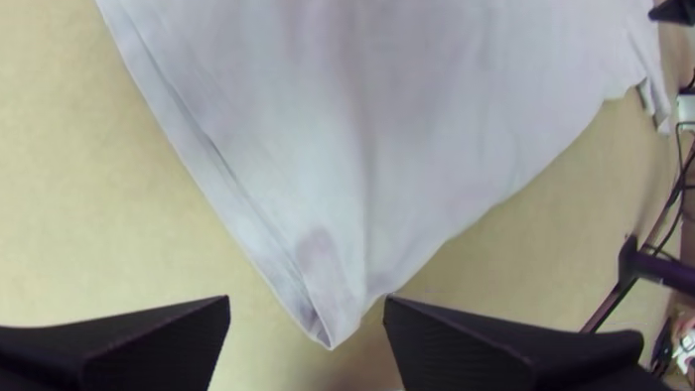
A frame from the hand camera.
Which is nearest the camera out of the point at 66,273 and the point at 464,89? the point at 66,273
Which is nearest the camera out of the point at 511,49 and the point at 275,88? the point at 275,88
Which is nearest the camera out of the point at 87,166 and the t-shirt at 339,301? the point at 87,166
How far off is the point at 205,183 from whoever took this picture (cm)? ~15.7 centimetres
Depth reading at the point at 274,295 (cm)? ~17.3 centimetres
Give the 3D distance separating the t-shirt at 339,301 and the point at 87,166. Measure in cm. ~15.4 centimetres
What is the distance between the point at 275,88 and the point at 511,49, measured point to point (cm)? ~16.8 centimetres
